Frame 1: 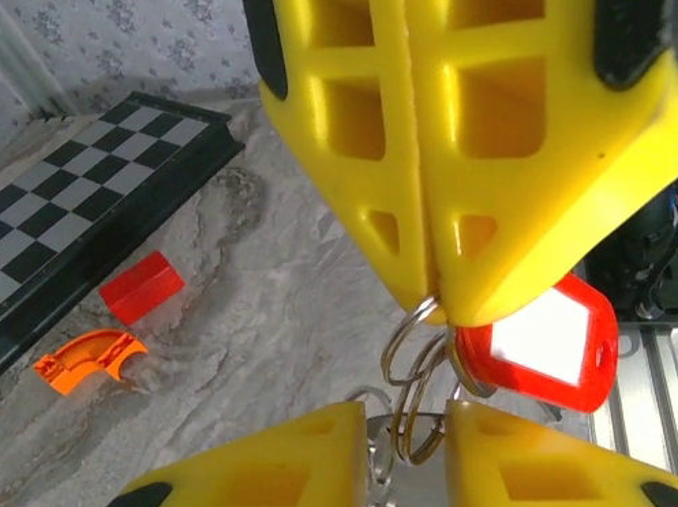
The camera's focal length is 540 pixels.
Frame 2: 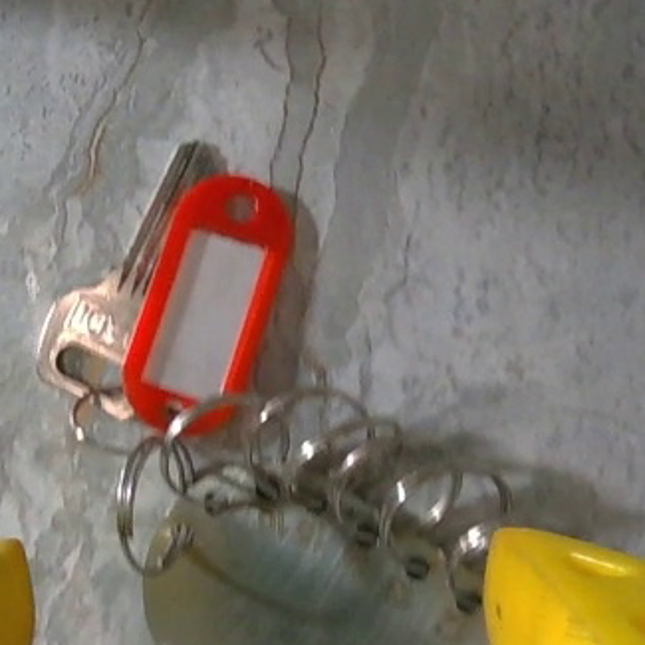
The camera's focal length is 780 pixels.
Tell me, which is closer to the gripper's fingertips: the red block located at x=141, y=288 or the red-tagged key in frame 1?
the red-tagged key

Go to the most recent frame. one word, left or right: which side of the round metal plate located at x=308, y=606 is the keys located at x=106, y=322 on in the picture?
left

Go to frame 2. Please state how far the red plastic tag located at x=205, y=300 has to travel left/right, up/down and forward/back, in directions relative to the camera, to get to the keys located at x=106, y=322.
left: 0.7 in, then down: 0.2 in, then forward: 0.0 in

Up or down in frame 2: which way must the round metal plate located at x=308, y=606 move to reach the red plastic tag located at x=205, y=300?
up

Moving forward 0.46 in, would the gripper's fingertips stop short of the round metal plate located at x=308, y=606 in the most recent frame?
yes

